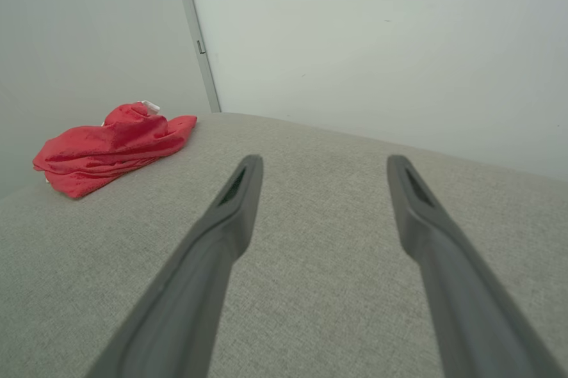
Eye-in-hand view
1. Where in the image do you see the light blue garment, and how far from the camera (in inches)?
I can't spot any light blue garment.
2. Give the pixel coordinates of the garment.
(110, 149)
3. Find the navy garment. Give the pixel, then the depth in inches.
I can't spot any navy garment.
